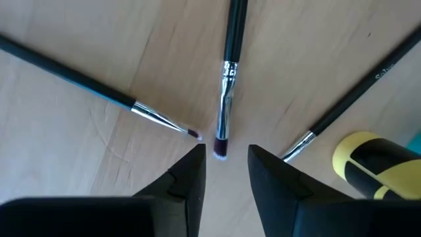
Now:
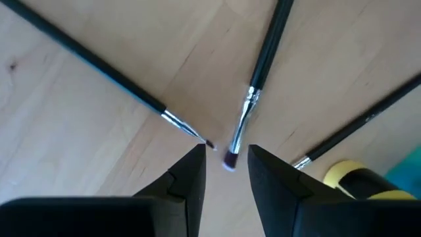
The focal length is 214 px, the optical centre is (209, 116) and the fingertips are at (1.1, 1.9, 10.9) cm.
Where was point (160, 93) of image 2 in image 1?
[127, 87]
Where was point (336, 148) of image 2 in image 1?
[343, 118]
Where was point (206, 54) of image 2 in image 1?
[167, 34]
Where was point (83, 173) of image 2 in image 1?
[68, 179]
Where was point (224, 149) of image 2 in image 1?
[211, 138]
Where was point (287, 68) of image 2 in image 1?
[265, 33]
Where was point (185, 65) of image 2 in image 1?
[147, 52]
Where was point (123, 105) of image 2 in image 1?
[91, 105]
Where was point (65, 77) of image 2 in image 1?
[22, 84]
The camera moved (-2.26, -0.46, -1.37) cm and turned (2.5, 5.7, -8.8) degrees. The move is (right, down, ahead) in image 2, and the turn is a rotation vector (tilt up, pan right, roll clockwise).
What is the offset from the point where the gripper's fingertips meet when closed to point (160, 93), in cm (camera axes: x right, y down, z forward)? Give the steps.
In image 1: (127, 87)
Lens distortion: small
Corrected for the turn = (127, 87) rotated by (-2.5, -5.7, 8.8) degrees = (107, 81)
Shift in x = 107 - 160 = -53 px
Pixels from centre = 107 - 209 = -102 px
Depth = (focal length × move right - pixels from centre × move ahead) / shift = (214 × (-2.26) - (-102) × (-1.37)) / (-53) = (-483.64 - 139.74) / (-53) = -623.38 / (-53) = 11.8 cm
Right of the camera = (x - centre x) × depth / focal length = (160 - 209) × 11.8 / 214 = -2.7 cm
Down from the camera = (y - centre y) × depth / focal length = (93 - 116) × 11.8 / 214 = -1.3 cm
Offset = (right, down, depth) - fingertips = (-2.7, -1.3, 11.8) - (1.1, 1.9, 10.9) = (-3.8, -3.2, 0.9) cm
Is that point where the fingertips would close? no
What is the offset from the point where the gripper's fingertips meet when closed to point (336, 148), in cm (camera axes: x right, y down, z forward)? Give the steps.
In image 1: (343, 118)
Lens distortion: small
Corrected for the turn = (343, 118) rotated by (-2.5, -5.7, 8.8) degrees = (313, 145)
Shift in x = 313 - 336 = -23 px
Pixels from centre = 313 - 209 = 104 px
Depth = (focal length × move right - pixels from centre × move ahead) / shift = (214 × (-2.26) - 104 × (-1.37)) / (-23) = (-483.64 - (-142.48)) / (-23) = -341.16 / (-23) = 14.8 cm
Right of the camera = (x - centre x) × depth / focal length = (336 - 209) × 14.8 / 214 = 8.8 cm
Down from the camera = (y - centre y) × depth / focal length = (148 - 116) × 14.8 / 214 = 2.2 cm
Offset = (right, down, depth) - fingertips = (8.8, 2.2, 14.8) - (1.1, 1.9, 10.9) = (7.7, 0.3, 3.9) cm
Is that point where the fingertips would close? no
